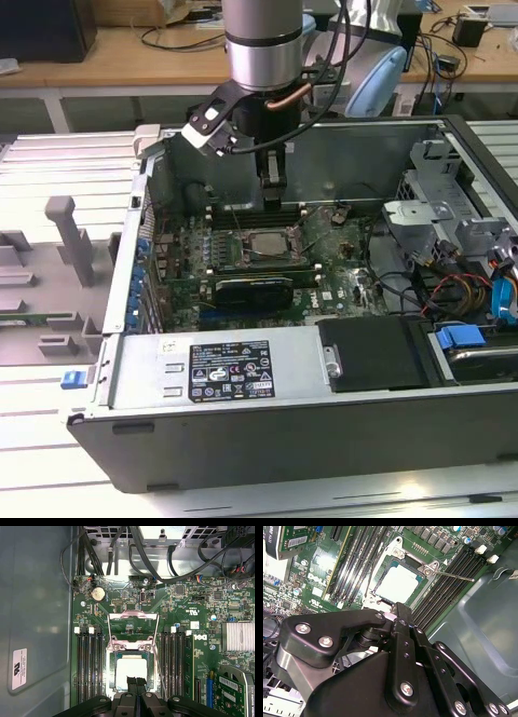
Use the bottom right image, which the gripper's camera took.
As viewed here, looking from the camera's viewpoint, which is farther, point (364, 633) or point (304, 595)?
point (304, 595)

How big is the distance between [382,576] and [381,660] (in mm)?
150

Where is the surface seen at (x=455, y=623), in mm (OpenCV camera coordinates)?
(93, 5, 221)

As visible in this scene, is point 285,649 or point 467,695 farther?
point 467,695

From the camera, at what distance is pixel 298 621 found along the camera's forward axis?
0.073 m

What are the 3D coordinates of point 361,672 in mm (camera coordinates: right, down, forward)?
(-13, 23, 70)

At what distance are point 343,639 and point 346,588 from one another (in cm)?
13.9

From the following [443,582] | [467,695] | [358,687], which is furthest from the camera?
[443,582]

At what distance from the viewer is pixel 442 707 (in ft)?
0.226

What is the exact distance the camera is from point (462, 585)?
21.8cm

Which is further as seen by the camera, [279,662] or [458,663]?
[458,663]

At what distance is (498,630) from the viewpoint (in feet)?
0.524

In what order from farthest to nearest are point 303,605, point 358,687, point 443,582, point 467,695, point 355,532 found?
point 303,605 → point 443,582 → point 355,532 → point 467,695 → point 358,687

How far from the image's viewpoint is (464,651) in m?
0.186

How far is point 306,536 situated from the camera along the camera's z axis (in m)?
0.161

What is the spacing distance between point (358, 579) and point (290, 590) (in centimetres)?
10.3

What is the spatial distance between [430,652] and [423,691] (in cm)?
3.0

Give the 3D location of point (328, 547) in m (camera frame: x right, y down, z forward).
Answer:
(-0.076, -0.091, 0.195)

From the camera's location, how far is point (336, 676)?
6.4 centimetres

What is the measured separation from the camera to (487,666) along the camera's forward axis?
0.497 feet

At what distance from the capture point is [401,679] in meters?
0.067

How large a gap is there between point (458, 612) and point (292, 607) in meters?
0.251

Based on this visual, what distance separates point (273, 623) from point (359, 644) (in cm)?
24.1
